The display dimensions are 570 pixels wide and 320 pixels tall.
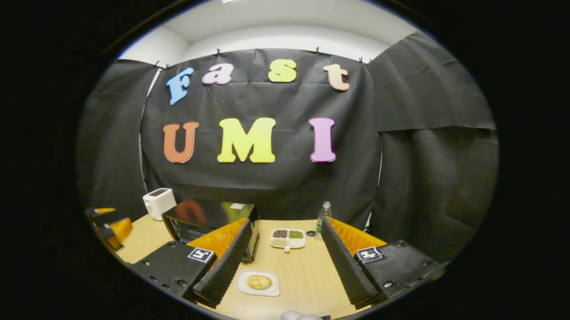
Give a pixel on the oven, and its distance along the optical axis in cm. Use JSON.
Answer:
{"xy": [209, 218], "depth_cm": 42.3}

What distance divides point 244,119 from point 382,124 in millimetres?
930

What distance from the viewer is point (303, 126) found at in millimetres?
833

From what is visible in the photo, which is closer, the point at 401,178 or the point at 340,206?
the point at 401,178

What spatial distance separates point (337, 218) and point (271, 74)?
122.3cm

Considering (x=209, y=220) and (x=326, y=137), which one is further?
(x=326, y=137)

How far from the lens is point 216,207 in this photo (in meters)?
0.51

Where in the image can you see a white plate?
(242, 286)

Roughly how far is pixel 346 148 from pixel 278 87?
63.5 centimetres

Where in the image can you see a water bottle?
[327, 211]

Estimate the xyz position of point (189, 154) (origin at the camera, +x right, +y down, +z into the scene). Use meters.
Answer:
(-0.599, -0.064, 0.736)

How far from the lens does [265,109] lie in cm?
81.2

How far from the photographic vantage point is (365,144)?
0.85 meters

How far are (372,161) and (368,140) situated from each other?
17.2cm

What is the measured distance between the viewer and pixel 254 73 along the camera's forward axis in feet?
2.55

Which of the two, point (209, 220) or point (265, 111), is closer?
point (209, 220)

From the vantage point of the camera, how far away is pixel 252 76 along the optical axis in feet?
2.56

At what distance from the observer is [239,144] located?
0.80 meters

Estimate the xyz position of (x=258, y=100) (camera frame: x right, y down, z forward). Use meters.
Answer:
(-0.170, -0.445, 0.801)

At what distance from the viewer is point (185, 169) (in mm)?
738
